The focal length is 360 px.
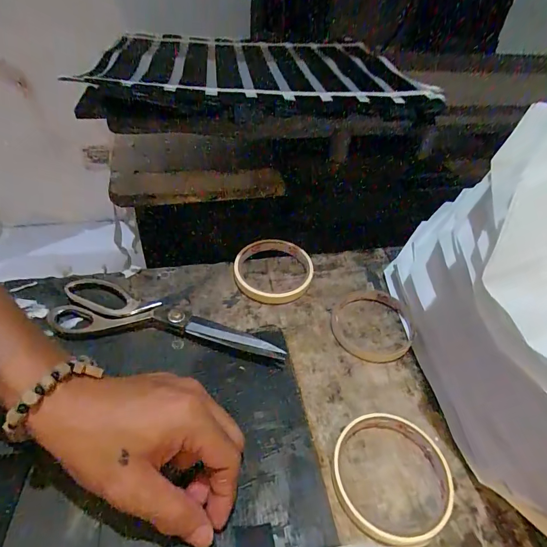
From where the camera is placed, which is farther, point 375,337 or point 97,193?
point 97,193

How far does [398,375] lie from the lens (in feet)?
1.11

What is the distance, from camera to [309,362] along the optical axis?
0.34 meters

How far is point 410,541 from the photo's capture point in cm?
23.6

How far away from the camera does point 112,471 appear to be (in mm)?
208

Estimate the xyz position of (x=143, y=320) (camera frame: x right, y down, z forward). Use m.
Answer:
(-0.126, 0.045, 0.348)

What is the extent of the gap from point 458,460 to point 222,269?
0.29 meters

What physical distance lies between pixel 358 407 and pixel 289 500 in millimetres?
96

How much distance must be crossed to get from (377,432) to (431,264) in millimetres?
186

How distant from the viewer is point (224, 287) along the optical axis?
401 millimetres

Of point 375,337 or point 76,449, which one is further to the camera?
point 375,337

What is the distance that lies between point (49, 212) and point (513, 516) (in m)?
1.27

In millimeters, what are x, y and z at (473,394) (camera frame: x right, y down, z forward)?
(166, 100, 299)

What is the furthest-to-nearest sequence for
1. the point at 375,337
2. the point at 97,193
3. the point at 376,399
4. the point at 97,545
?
the point at 97,193 > the point at 375,337 > the point at 376,399 > the point at 97,545

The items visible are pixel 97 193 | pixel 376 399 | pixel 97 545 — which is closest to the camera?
pixel 97 545

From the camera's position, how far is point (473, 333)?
31.2cm

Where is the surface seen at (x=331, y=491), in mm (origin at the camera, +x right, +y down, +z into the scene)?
(42, 160, 265)

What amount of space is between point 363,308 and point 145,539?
27.6 cm

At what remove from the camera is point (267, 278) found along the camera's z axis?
416 millimetres

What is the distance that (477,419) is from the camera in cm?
29.1

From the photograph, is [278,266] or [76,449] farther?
[278,266]

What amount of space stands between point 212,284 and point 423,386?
0.24 m

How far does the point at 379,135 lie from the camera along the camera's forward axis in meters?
0.43
